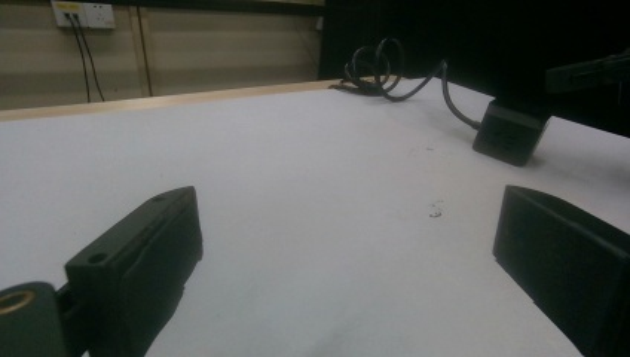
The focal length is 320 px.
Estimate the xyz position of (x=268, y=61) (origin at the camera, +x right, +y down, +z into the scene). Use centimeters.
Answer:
(-22.4, -55.7, 153.4)

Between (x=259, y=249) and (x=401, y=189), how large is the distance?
5.68 inches

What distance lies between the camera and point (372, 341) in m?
0.162

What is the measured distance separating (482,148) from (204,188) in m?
0.306

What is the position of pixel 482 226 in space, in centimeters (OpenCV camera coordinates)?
(13.3, 3.8, 25.6)

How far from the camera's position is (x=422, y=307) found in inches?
7.23

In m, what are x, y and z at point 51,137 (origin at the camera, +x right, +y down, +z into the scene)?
(-0.238, -0.037, 0.289)

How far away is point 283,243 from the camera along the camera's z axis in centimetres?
21.4

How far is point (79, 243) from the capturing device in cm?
19.2

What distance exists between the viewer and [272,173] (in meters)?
0.285

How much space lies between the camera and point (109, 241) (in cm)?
6.3

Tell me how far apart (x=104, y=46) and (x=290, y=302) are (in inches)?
52.71

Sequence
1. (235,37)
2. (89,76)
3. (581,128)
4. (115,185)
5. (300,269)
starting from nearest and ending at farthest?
(300,269), (115,185), (581,128), (89,76), (235,37)

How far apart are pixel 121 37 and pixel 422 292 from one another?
1370 millimetres

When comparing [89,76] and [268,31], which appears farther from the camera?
[268,31]

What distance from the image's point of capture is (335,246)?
0.217 metres

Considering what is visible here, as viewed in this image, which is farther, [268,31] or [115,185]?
[268,31]

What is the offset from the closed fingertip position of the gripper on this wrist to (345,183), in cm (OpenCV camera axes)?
(1.7, -0.3, 17.1)

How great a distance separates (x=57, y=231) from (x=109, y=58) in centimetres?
123.5

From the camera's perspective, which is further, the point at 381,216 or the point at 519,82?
the point at 519,82

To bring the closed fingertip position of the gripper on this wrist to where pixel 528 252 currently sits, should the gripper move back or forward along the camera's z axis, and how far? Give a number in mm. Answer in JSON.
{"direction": "back", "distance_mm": 33}

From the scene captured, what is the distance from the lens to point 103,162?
267 millimetres

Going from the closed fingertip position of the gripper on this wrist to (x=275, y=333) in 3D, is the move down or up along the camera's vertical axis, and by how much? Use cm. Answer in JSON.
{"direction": "down", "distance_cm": 6.9}

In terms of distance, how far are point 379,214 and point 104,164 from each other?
0.748ft

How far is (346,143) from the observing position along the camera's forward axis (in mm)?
356

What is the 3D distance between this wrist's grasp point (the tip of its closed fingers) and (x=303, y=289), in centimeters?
9.2

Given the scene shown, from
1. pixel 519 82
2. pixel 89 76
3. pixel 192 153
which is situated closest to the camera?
pixel 192 153
